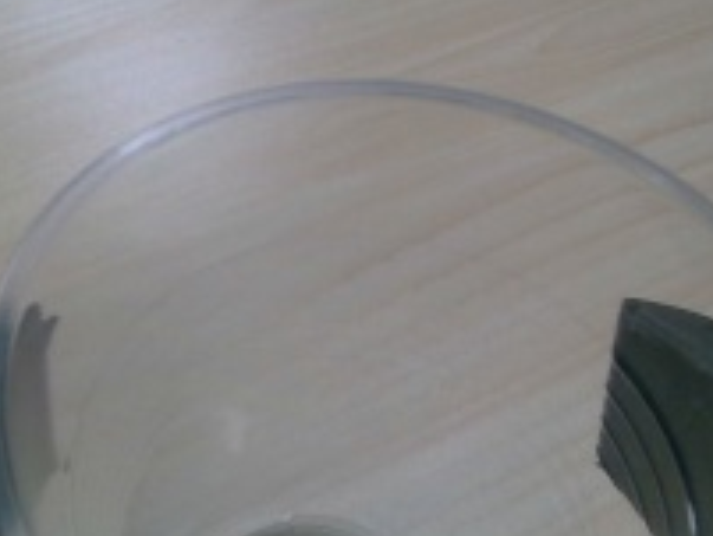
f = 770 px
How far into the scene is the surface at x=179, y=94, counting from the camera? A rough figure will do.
23 centimeters
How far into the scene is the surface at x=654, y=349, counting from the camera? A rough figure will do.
9 centimeters
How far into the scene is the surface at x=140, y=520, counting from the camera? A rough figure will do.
13 centimeters
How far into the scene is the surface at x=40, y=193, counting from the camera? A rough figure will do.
20 centimeters
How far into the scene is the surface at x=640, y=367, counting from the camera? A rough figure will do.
10 centimeters
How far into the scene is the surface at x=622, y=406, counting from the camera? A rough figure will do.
10 centimeters
